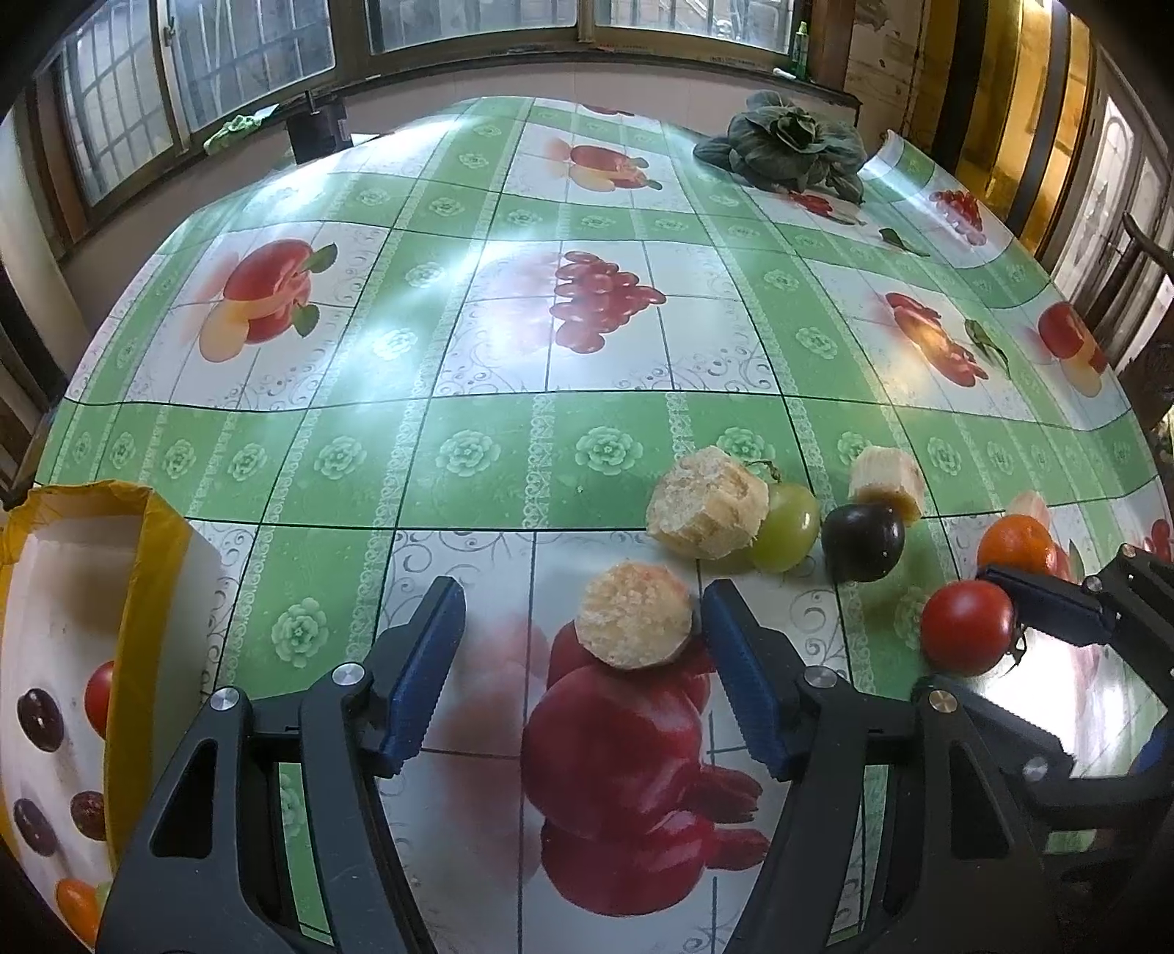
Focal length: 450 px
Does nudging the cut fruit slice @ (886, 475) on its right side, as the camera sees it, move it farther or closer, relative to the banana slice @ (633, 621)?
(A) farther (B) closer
B
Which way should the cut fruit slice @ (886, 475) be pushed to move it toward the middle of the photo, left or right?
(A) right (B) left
B
